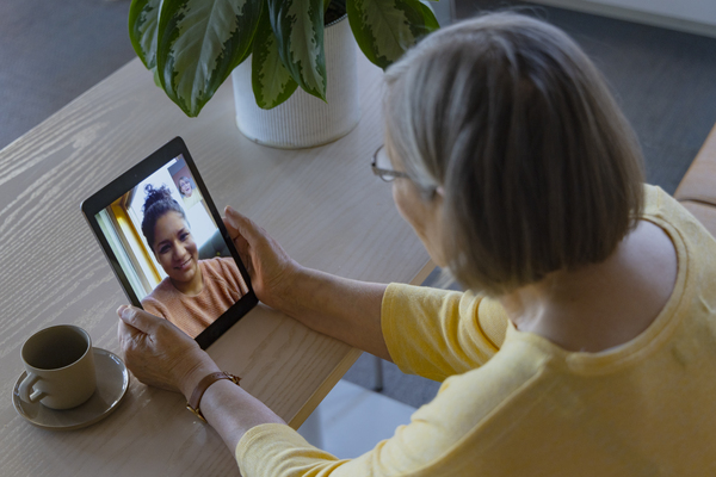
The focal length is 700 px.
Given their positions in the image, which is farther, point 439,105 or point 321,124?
point 321,124

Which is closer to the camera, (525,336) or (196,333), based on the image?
(525,336)

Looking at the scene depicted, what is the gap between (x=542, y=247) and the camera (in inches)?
24.2

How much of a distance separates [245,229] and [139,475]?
36cm

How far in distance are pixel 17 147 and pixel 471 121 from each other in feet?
3.14

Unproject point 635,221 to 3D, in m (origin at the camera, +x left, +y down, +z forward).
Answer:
(-0.27, -0.02, 0.68)

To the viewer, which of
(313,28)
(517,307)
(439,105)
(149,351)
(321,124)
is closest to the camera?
(439,105)

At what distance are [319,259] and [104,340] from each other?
33 cm

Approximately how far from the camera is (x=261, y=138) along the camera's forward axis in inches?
49.8

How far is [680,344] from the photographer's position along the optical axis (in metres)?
0.65

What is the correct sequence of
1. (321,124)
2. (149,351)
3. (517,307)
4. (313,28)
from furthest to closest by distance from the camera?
(321,124) → (313,28) → (149,351) → (517,307)

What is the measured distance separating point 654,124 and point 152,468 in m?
2.35

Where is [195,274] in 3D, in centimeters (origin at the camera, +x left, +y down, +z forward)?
(22, 5, 93)

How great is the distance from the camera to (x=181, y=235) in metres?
0.92

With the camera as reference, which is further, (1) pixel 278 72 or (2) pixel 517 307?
(1) pixel 278 72

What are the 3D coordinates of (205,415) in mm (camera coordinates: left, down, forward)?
(181, 211, 830)

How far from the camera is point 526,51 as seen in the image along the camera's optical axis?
0.59 m

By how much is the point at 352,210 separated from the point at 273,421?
0.43 metres

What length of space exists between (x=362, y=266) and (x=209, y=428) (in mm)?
339

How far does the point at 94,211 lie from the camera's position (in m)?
0.84

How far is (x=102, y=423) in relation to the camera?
0.84m

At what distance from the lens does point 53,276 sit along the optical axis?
101 cm

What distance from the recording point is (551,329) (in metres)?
0.64
